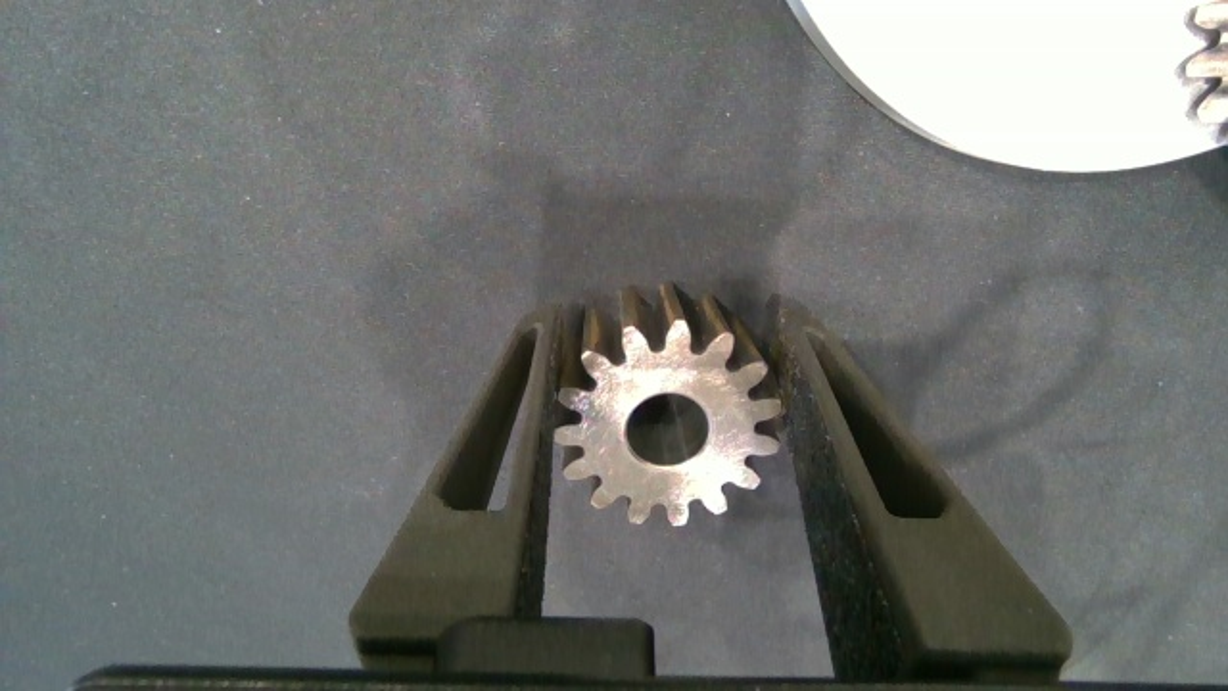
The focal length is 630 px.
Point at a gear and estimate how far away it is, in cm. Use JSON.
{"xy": [672, 377], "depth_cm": 11.6}
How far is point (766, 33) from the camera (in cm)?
11.1
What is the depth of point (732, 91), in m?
0.12
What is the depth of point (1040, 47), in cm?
10.7
